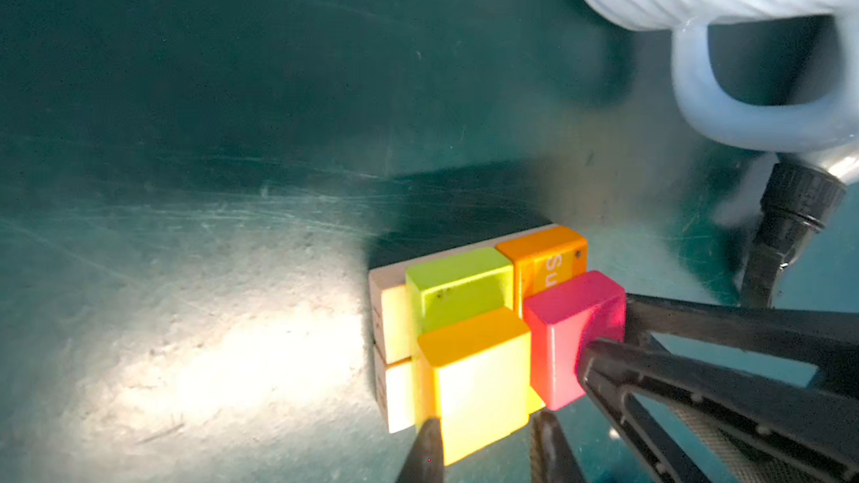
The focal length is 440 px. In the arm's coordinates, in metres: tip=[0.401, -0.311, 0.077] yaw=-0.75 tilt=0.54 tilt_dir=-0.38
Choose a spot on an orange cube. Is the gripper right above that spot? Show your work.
Orange cube: pixel (479, 382)
Where the gripper would land: (432, 366)
Offset right in the picture ≈ 0.012 m
Offset up in the picture ≈ -0.008 m
Picture right, in the arm's axes = (cos(yaw), sin(yaw)) = (cos(-0.75), sin(-0.75)) = (0.732, -0.682)
Picture up, in the arm's axes = (-sin(yaw), cos(yaw)) = (0.682, 0.732)
Move = offset right · picture right + offset up · picture up = 0.012 · (0.732, -0.682) + (-0.008) · (0.682, 0.732) = (0.003, -0.014) m
Target = tip + move = (0.401, -0.311) + (0.003, -0.014) = (0.404, -0.325) m
Length of the move = √(0.003² + (-0.014)²) = 0.014 m
Lined up (within 0.02 m)? 0.014 < 0.02, so yes
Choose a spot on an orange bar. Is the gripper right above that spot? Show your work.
Orange bar: pixel (546, 257)
Where the gripper would land: (432, 366)
Offset right in the picture ≈ 0.045 m
Offset up in the picture ≈ 0.013 m
Picture right, in the arm's axes = (cos(yaw), sin(yaw)) = (cos(-0.75), sin(-0.75)) = (0.732, -0.682)
Picture up, in the arm's axes = (-sin(yaw), cos(yaw)) = (0.682, 0.732)
Move = offset right · picture right + offset up · picture up = 0.045 · (0.732, -0.682) + 0.013 · (0.682, 0.732) = (0.042, -0.021) m
Target = tip + move = (0.401, -0.311) + (0.042, -0.021) = (0.443, -0.332) m
Length of the move = √(0.042² + (-0.021)²) = 0.047 m
Lined up (within 0.02 m)? 0.047 ≥ 0.02, so no
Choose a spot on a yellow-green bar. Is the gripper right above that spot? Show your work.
Yellow-green bar: pixel (457, 286)
Where the gripper would land: (432, 366)
Offset right in the picture ≈ 0.012 m
Offset up in the picture ≈ 0.013 m
Picture right, in the arm's axes = (cos(yaw), sin(yaw)) = (cos(-0.75), sin(-0.75)) = (0.732, -0.682)
Picture up, in the arm's axes = (-sin(yaw), cos(yaw)) = (0.682, 0.732)
Move = offset right · picture right + offset up · picture up = 0.012 · (0.732, -0.682) + 0.013 · (0.682, 0.732) = (0.018, 0.001) m
Target = tip + move = (0.401, -0.311) + (0.018, 0.001) = (0.419, -0.310) m
Length of the move = √(0.018² + 0.001²) = 0.018 m
Lined up (within 0.02 m)? 0.018 < 0.02, so yes
